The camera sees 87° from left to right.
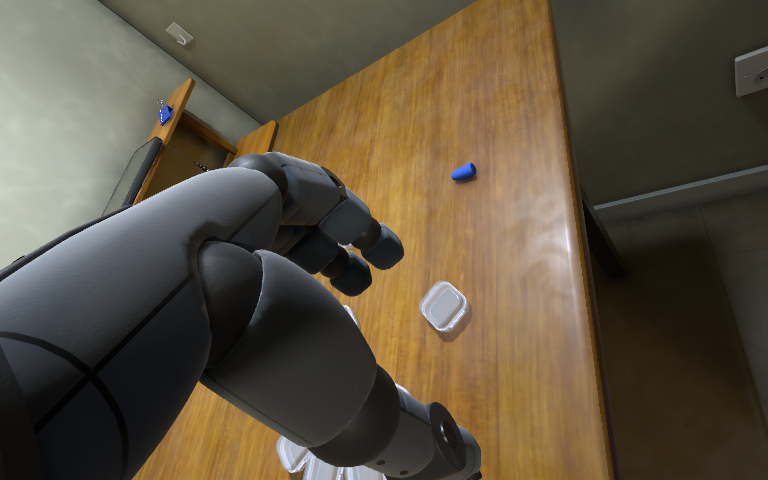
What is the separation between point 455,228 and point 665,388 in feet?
2.47

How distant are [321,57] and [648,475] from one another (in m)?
1.00

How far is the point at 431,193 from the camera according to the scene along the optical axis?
0.42 meters

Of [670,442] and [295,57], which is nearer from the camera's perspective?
[295,57]

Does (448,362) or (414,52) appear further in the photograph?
(414,52)

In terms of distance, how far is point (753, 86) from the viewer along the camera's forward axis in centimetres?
66.4

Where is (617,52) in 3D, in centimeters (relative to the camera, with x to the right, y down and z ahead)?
(37.0, -29.7, 64.6)

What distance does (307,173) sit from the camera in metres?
0.13

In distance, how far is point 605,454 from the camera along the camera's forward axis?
0.24m

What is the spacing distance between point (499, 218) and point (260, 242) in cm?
29.3

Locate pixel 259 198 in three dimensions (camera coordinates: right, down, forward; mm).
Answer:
(-29, -10, 94)

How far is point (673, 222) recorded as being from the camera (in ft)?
3.15

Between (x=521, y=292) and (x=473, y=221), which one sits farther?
(x=473, y=221)

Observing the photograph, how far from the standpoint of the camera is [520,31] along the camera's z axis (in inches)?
17.41

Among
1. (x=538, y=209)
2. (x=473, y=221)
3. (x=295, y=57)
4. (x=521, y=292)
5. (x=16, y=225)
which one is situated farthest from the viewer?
(x=295, y=57)

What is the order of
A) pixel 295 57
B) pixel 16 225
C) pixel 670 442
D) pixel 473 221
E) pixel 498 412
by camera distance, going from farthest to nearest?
pixel 670 442 > pixel 295 57 > pixel 16 225 > pixel 473 221 > pixel 498 412

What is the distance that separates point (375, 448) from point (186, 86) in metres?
0.72

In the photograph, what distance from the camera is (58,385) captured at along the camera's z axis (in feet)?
0.14

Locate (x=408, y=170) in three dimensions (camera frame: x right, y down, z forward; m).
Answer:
(0.027, -0.078, 0.457)

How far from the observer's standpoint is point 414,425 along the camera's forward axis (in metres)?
0.10

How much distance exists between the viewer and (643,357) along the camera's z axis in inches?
34.69

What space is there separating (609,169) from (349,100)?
2.011 feet

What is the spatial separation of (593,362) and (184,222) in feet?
0.88
